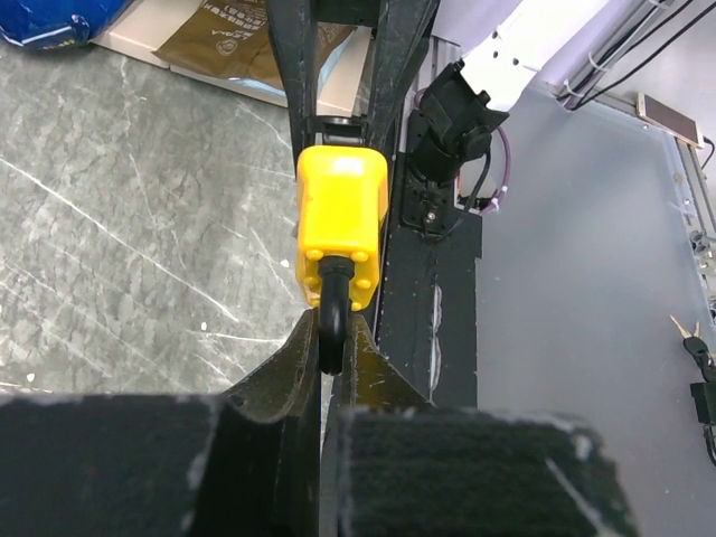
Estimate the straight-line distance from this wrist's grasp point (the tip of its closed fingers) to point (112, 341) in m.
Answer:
0.324

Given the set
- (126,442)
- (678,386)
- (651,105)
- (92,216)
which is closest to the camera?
(126,442)

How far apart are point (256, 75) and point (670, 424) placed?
0.642 m

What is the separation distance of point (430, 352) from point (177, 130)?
0.383 m

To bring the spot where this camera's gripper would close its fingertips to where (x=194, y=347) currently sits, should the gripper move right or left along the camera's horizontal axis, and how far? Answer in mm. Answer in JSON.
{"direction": "left", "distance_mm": 146}

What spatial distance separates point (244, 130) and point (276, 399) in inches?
20.05

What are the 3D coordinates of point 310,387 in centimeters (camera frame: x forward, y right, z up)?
(8.6, -0.9, -2.3)

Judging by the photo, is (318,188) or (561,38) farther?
(561,38)

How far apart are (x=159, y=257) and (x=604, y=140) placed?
2.382 feet

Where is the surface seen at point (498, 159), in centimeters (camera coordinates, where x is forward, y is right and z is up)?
(64.0, 20.8, 16.4)

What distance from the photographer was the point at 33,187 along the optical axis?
0.428m

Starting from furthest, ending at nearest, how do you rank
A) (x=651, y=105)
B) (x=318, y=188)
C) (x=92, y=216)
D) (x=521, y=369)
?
(x=651, y=105) → (x=521, y=369) → (x=92, y=216) → (x=318, y=188)

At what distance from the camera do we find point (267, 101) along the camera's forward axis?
54.5 centimetres

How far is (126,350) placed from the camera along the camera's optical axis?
0.390 m

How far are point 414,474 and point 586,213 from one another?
0.710 meters

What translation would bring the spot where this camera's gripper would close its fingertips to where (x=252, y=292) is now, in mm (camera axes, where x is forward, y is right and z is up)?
(298, -100, -4)

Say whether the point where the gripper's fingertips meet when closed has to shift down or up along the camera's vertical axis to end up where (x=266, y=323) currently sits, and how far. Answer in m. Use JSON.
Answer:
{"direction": "down", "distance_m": 0.035}

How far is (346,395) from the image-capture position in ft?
0.272

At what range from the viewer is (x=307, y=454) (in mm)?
63

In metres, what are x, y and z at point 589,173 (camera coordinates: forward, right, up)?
(0.690, 0.369, 0.155)

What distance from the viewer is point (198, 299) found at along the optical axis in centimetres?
42.8

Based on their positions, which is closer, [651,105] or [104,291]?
[104,291]

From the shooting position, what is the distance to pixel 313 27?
0.150 meters

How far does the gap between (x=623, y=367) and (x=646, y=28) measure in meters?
0.497

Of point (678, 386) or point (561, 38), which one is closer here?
point (561, 38)

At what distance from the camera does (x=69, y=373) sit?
0.369 metres

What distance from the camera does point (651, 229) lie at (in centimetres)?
67.7
